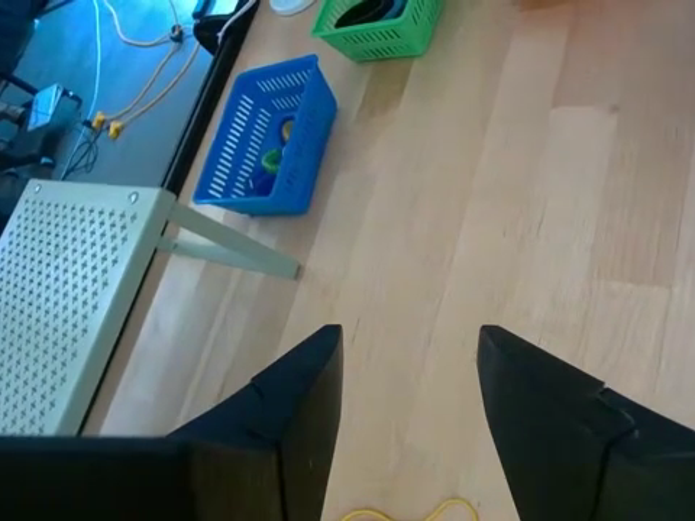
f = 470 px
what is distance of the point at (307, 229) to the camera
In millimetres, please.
approximately 448 millimetres
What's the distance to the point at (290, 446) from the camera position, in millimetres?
approximately 61 millimetres
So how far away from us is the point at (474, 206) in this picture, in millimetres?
approximately 357 millimetres
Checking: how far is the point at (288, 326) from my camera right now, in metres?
approximately 0.418 metres
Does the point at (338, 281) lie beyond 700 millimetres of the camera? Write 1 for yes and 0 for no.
0
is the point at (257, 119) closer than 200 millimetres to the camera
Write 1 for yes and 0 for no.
0
